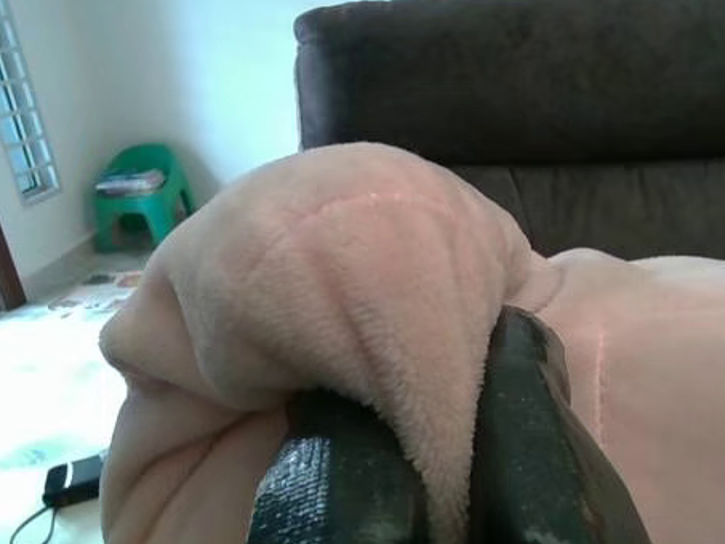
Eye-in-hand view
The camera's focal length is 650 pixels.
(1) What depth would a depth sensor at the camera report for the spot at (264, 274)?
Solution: Approx. 66 mm
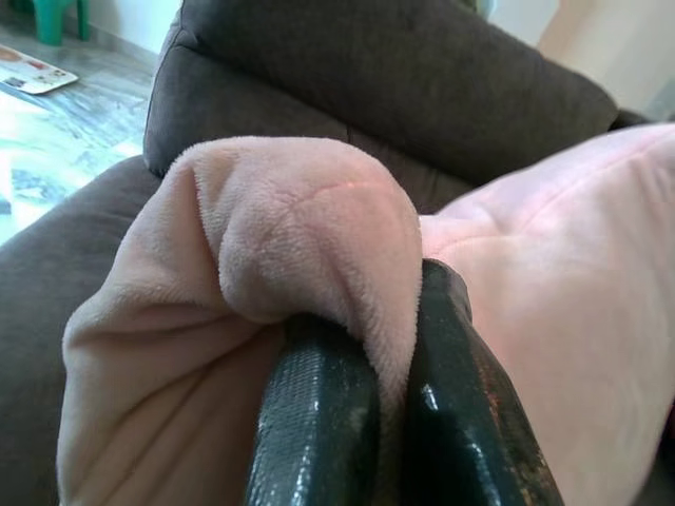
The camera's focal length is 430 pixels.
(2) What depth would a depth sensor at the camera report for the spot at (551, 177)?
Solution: Approx. 215 mm
